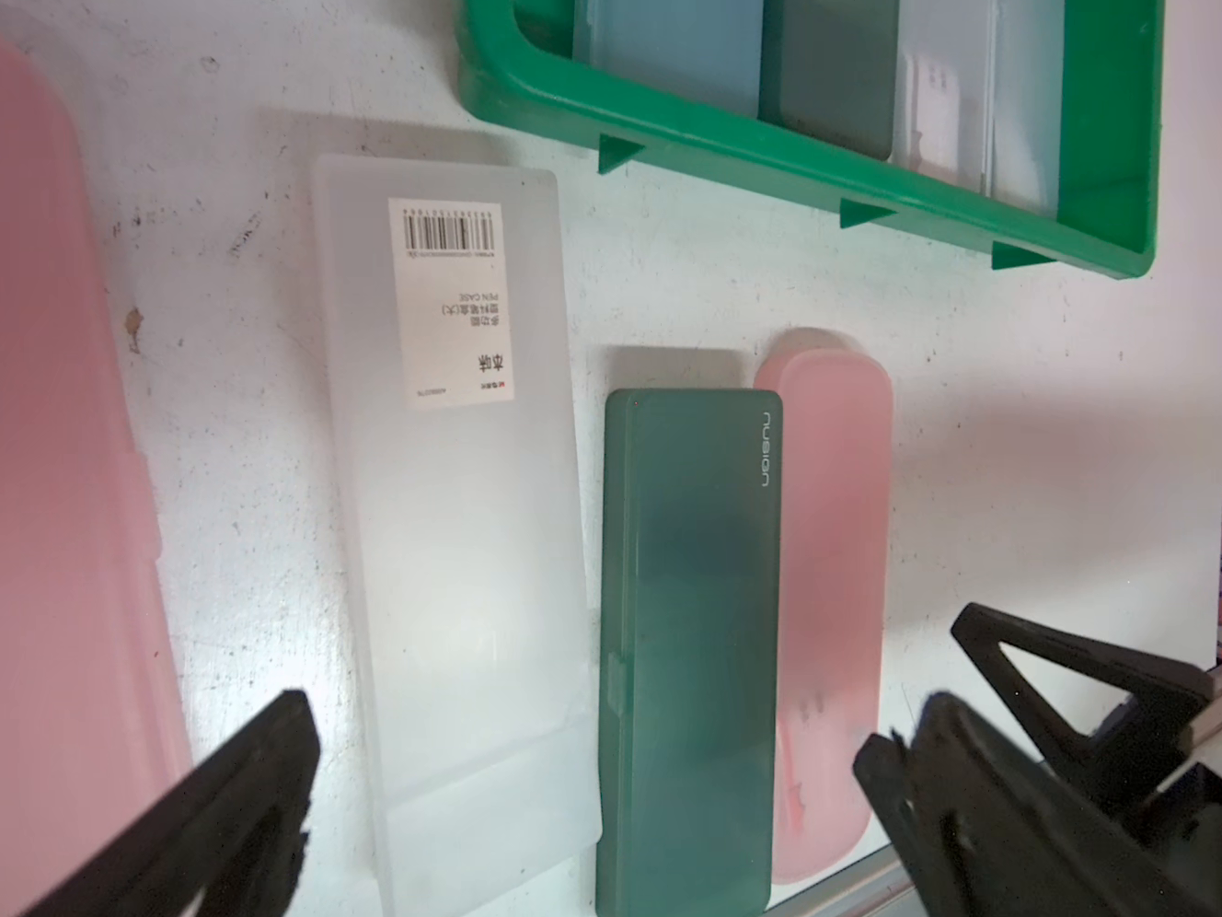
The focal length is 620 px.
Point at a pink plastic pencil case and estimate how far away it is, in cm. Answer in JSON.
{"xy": [832, 385], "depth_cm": 26.9}
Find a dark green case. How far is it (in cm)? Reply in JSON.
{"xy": [691, 470], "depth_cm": 22.5}
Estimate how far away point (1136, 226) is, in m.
0.325
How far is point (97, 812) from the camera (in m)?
0.153
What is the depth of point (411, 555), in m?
0.175
